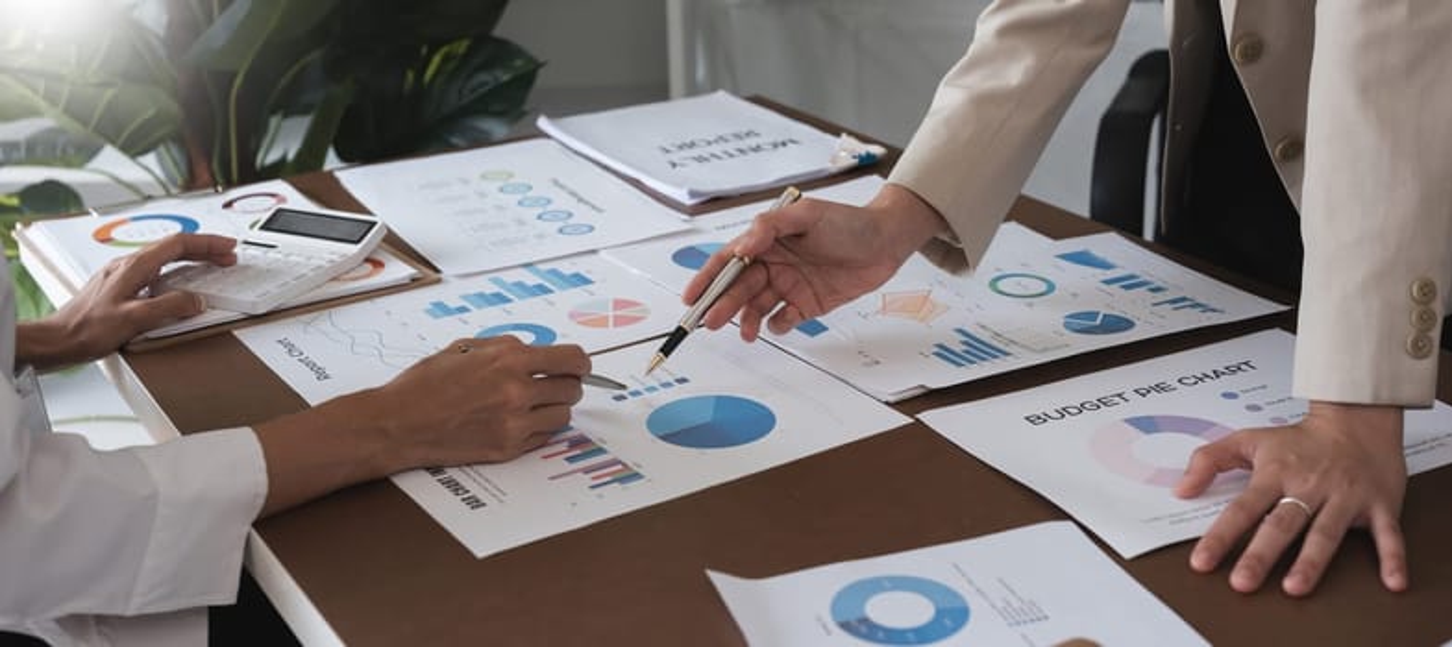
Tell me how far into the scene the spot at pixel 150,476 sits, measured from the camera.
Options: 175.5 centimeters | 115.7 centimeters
115.7 centimeters
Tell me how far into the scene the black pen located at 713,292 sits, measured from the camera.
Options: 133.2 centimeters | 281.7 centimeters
133.2 centimeters
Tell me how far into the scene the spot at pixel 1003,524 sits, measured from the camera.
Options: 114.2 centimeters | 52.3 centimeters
114.2 centimeters
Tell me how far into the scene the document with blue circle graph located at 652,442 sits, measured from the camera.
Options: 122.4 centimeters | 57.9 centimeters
122.4 centimeters
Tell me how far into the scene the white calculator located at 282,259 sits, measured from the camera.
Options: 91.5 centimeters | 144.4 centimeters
144.4 centimeters
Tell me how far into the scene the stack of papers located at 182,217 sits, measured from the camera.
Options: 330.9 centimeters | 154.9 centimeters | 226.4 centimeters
154.9 centimeters
